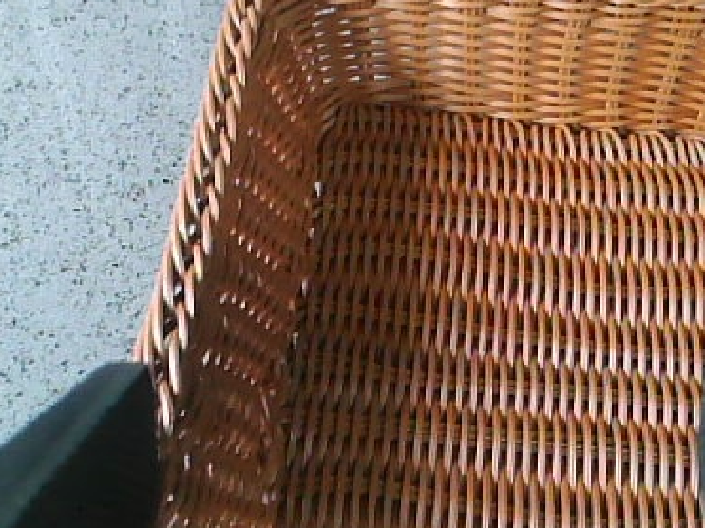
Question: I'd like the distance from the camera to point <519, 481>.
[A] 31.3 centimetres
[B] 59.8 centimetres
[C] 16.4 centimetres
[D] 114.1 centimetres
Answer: [A]

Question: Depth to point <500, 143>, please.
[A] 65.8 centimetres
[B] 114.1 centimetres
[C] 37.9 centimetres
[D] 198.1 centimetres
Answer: [C]

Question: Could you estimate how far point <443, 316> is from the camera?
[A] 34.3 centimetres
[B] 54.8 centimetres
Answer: [A]

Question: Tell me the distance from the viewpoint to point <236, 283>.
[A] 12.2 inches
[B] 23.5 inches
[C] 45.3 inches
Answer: [A]

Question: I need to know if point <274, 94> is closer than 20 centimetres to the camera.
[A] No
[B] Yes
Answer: [A]

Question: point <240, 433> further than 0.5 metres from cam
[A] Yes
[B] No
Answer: [B]

